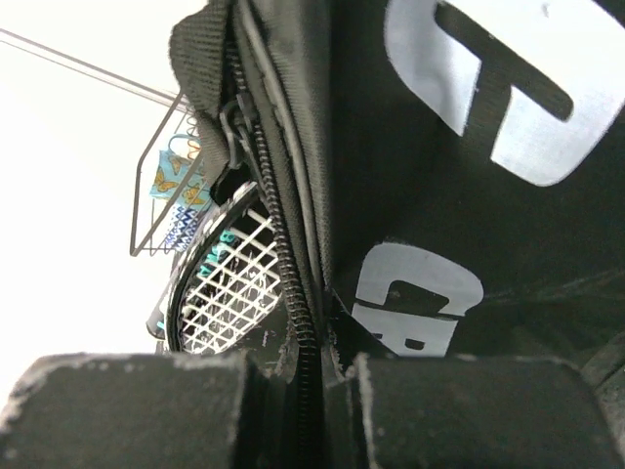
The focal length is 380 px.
### Now determine: the surface at (78, 169) or the surface at (107, 412), which is farther from the camera? Tell me briefly.
The surface at (78, 169), by depth.

### What's the as-the-crow-flies distance from the surface at (131, 112) to the surface at (103, 213)? Tell me briefly.
It comes to 9.3 inches.

### Depth estimate for the surface at (28, 387), please. Tell me briefly.
1.3 inches, roughly.

### Give the 3D distance separating the surface at (103, 151) and the surface at (28, 387). Tell me briefly.
About 36.8 inches apart.

### camera to the surface at (131, 112) longer than camera to the surface at (109, 51)?
yes

### Distance from the surface at (107, 412) to the surface at (109, 51)? Tell me briefly.
I get 35.5 inches.

